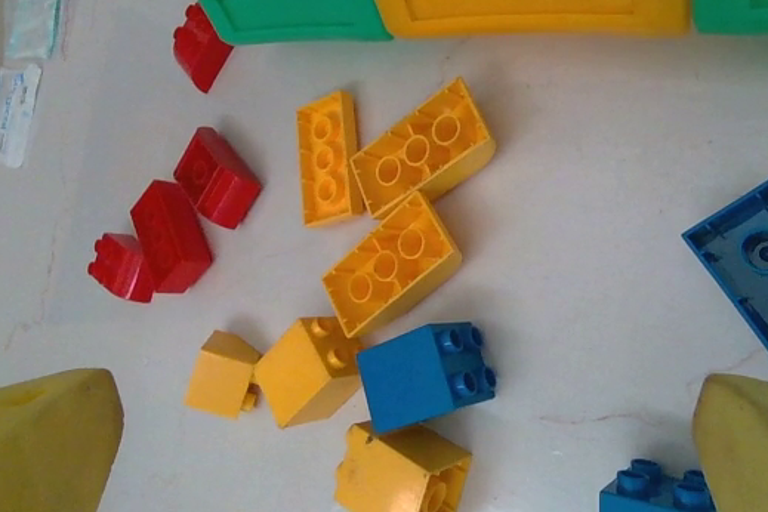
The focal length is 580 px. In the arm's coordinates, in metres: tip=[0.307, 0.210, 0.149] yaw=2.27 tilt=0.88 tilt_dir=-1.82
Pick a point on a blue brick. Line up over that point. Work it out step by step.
Blue brick: at (428, 378)
Where the gripper would land: (630, 356)
Offset right in the picture ≈ -0.065 m
Offset up in the picture ≈ -0.008 m
Picture right, in the arm's axes = (cos(yaw), sin(yaw)) = (cos(2.27), sin(2.27)) = (-0.644, 0.765)
Picture up, in the arm's axes = (-sin(yaw), cos(yaw)) = (-0.765, -0.644)
Move = offset right × picture right + offset up × picture up = -0.065 × (-0.644, 0.765) + (-0.008) × (-0.765, -0.644) = (0.048, -0.045) m
Target = tip + move = (0.307, 0.210) + (0.048, -0.045) = (0.355, 0.165) m
Distance to move = √(0.048² + (-0.045)²) = 0.066 m
Lined up before the move (within 0.02 m)? 0.066 ≥ 0.02, so no
